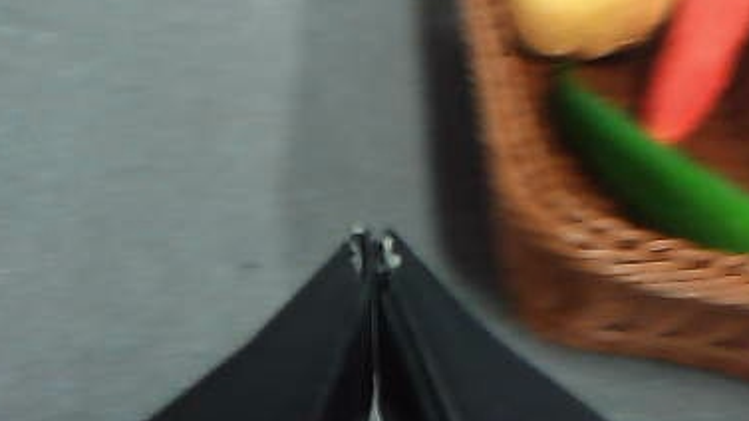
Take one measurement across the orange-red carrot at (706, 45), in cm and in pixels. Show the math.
Real size ≈ 3.6 cm
Endpoints: (668, 31), (739, 58)
Apparent size = √((739 - 668)² + (58 - 31)²) = 76 px
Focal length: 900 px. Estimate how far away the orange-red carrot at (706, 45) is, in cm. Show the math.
Depth = focal length · real size / apparent size = 900 · 3.6 / 76 = 42.6 cm
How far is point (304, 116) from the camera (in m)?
0.38
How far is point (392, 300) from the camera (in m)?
0.11
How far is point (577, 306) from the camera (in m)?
0.28
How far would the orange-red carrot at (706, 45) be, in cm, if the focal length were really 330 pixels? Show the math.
Depth = focal length · real size / apparent size = 330 · 3.6 / 76 = 15.6 cm
